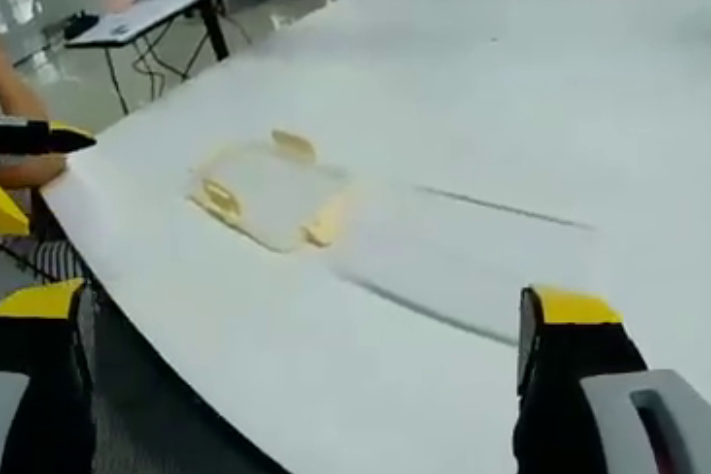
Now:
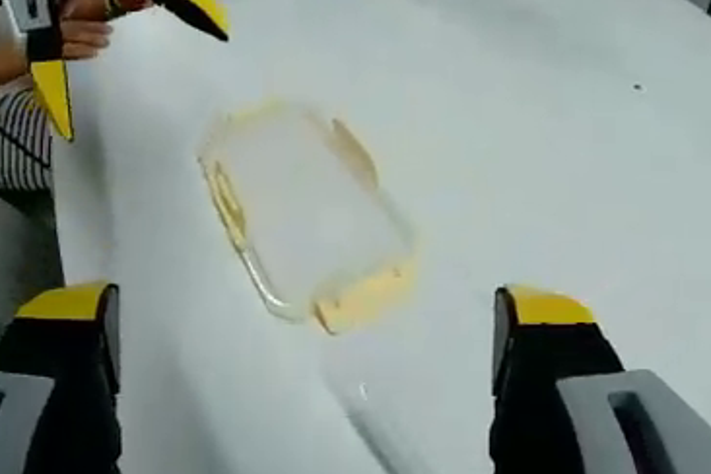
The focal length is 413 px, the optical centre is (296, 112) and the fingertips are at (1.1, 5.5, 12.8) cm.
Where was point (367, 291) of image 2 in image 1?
[334, 210]
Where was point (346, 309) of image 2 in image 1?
[326, 226]
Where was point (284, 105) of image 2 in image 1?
[233, 148]
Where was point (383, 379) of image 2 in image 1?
[372, 255]
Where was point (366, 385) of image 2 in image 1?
[361, 263]
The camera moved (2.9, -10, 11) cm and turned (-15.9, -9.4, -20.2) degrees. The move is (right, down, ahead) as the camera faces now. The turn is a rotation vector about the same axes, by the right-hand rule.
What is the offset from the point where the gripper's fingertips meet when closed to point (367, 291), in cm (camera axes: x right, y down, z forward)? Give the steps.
Match in image 1: (334, 210)
Lens distortion: large, but it has little effect on this depth
Without the rotation = (334, 210) rotated by (15.9, 9.4, 20.2) degrees = (384, 115)
Shift in y = 115 - 291 = -176 px
Pixels from centre = 115 - 112 = 3 px
Depth = (focal length * move down - pixels from centre * move ahead) / shift = (413 * (-10) - 3 * 11) / (-176) = (-4130 - 33) / (-176) = -4163 / (-176) = 23.7 cm
Right of the camera ~ 4.4 cm
Down from the camera ~ 11.2 cm
From the fingertips = (right, down, depth) - fingertips = (4.4, 11.2, 23.7) - (1.1, 5.5, 12.8) = (3.3, 5.7, 10.9) cm
Between the fingers? no
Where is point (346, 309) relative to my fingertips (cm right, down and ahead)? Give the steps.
Match in image 1: (326, 226)
Lens distortion: too large to triangulate
Estimated depth ~ 22.1 cm
Right of the camera ~ 2.9 cm
Down from the camera ~ 11.6 cm
From the fingertips = (right, down, depth) - fingertips = (2.9, 11.6, 22.1) - (1.1, 5.5, 12.8) = (1.8, 6.1, 9.3) cm
Between the fingers? no
